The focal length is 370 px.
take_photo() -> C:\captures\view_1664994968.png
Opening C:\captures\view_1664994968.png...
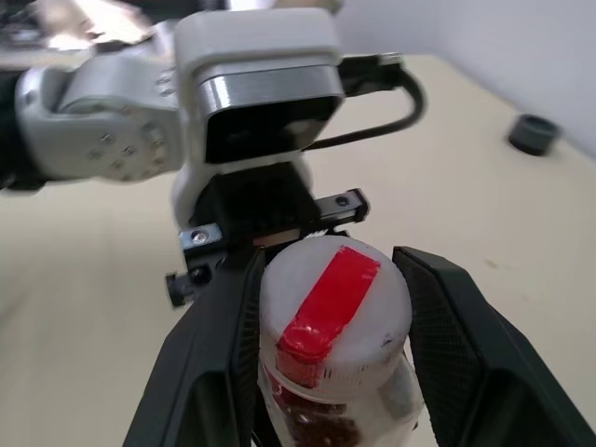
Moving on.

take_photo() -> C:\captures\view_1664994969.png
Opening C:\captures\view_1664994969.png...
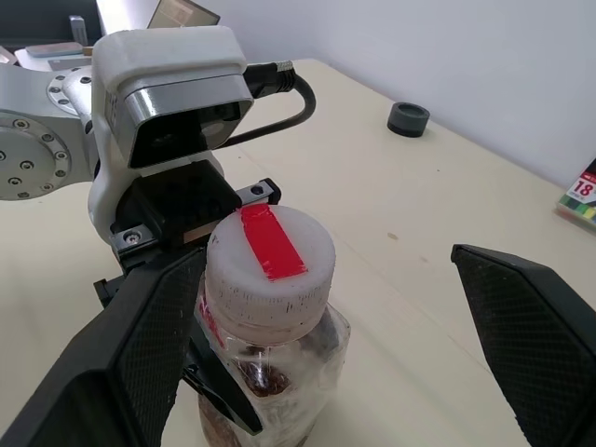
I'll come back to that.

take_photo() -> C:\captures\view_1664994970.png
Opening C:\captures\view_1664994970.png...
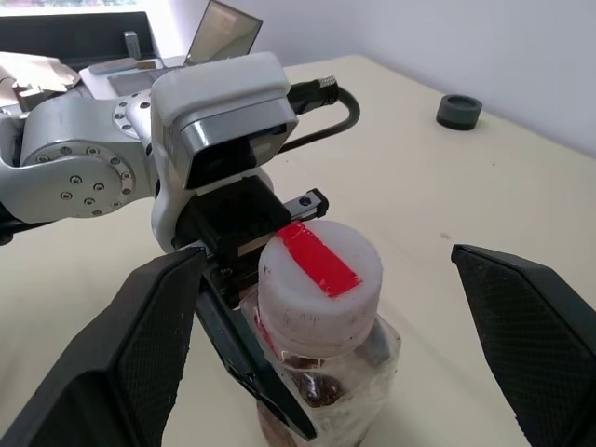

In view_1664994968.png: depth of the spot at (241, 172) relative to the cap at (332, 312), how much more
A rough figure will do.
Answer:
about 7 centimeters
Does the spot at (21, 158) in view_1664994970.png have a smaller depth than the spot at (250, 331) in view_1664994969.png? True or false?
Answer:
false
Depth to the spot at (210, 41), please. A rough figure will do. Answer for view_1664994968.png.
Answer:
about 10 centimeters
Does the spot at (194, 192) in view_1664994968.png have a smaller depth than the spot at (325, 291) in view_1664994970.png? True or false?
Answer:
false
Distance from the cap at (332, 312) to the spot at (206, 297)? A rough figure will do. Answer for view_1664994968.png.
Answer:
about 3 centimeters
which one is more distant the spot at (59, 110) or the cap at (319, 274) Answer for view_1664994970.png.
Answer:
the spot at (59, 110)
